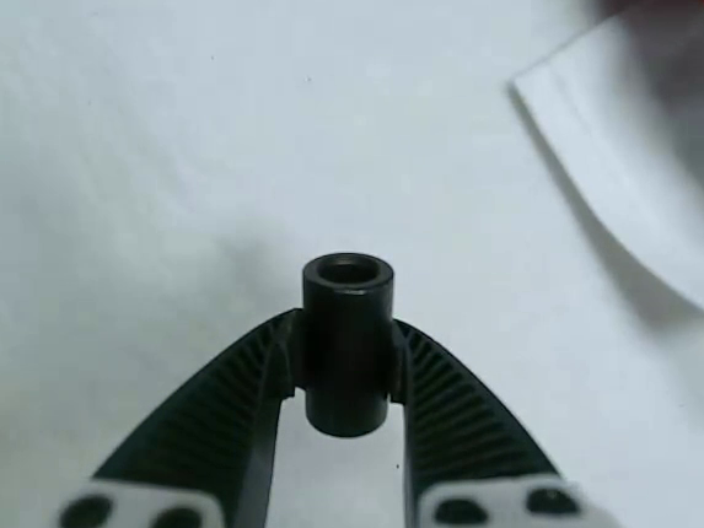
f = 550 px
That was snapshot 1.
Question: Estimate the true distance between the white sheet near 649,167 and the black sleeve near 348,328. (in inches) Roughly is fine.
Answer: around 4 inches

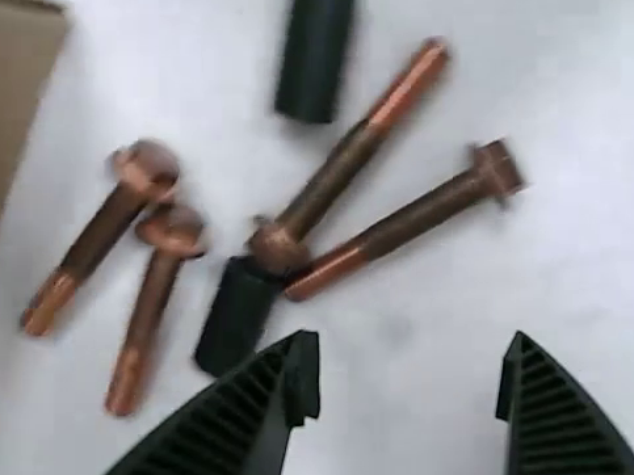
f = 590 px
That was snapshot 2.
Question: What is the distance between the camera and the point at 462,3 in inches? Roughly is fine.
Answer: around 6 inches

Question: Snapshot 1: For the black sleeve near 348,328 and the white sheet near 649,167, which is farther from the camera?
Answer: the white sheet

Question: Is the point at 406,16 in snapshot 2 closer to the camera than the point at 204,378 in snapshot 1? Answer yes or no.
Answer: no

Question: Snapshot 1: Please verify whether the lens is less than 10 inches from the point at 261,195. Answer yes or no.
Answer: yes

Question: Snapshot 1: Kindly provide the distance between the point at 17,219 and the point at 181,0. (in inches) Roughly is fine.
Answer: around 3 inches

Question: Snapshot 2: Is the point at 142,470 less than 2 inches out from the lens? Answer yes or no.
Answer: no

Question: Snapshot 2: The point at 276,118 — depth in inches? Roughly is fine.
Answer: around 7 inches

